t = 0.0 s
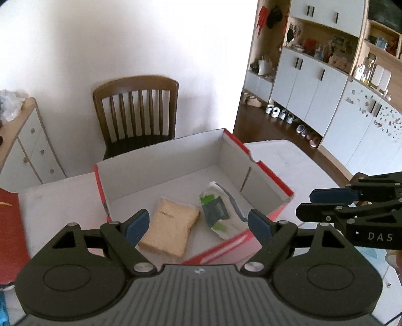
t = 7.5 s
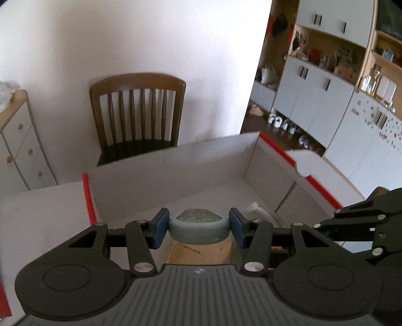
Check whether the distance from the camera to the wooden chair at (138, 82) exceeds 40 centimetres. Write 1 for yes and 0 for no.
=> 1
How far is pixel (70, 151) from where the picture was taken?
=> 85.0 centimetres
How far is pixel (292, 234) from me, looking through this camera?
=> 8.1 centimetres
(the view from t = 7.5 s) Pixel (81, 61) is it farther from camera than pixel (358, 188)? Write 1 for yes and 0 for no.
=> 0
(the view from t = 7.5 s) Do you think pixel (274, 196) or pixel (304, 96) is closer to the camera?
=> Pixel (274, 196)
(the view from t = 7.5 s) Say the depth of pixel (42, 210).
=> 23.3 centimetres
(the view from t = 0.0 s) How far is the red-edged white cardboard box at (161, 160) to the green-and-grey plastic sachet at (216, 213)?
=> 14.7 centimetres
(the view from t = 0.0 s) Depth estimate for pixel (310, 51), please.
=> 181.1 centimetres
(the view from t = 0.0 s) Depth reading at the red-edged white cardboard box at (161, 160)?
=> 36.4 centimetres
